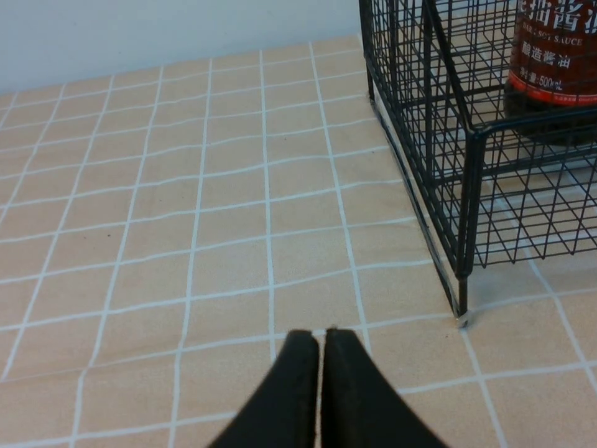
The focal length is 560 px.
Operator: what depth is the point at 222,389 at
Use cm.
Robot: 27.4 cm
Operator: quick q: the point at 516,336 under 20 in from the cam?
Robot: Yes
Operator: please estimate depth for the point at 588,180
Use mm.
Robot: 350 mm
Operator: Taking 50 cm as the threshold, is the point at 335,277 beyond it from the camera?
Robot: No
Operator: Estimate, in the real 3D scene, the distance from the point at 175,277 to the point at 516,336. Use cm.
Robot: 19.3 cm
